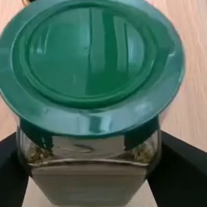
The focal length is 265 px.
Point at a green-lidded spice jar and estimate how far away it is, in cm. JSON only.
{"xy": [87, 50], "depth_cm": 6.6}
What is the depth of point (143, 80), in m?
0.061
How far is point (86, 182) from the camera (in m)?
0.091
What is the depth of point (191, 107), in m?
0.167
